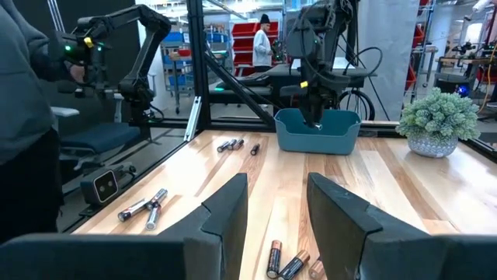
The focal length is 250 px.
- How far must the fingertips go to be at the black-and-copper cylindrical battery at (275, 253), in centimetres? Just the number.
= 22.5
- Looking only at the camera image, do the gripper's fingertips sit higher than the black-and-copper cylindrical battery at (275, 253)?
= yes
